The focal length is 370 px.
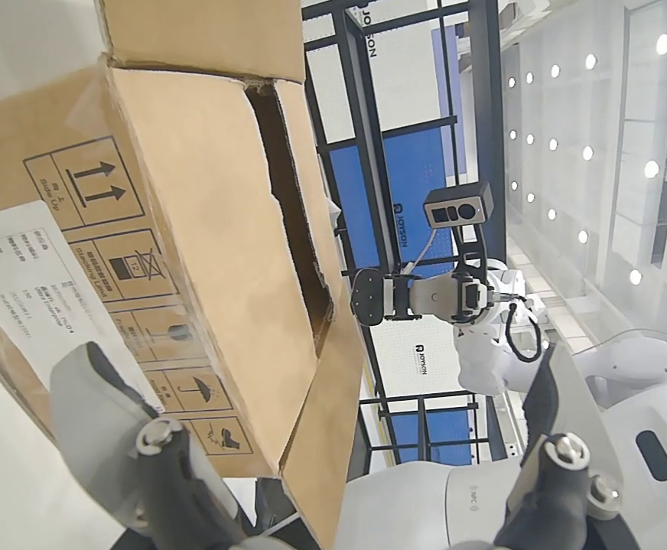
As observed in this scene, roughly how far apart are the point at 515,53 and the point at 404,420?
20.254 ft

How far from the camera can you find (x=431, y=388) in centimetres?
374.9

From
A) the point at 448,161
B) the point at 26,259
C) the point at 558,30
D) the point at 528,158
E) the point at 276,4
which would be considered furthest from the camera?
the point at 528,158

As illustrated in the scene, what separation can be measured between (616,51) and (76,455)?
252.12 inches

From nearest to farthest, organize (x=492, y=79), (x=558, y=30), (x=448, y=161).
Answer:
(x=492, y=79), (x=448, y=161), (x=558, y=30)

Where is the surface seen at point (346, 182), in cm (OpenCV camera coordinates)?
(11.1, -76.9, 321.9)

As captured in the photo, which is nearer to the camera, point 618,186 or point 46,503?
point 46,503

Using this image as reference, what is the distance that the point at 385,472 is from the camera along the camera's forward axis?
0.585 m

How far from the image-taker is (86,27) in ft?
1.154

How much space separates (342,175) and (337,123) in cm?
39.9

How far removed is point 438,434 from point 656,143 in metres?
4.348

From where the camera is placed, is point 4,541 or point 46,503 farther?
point 46,503

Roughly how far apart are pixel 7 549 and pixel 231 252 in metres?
0.220

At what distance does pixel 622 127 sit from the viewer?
466.4 cm

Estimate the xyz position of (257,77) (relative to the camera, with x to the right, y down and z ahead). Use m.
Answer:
(-0.055, -0.142, 0.290)

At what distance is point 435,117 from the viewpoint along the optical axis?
2.862 metres

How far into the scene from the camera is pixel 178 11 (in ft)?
0.624

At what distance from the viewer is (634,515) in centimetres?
31.2

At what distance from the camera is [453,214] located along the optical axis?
0.387 m

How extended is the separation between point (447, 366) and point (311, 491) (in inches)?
143.12

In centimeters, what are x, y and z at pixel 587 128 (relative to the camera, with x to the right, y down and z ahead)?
(364.6, -214.6, 517.7)

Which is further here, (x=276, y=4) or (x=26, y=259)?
(x=276, y=4)

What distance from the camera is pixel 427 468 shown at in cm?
54.5
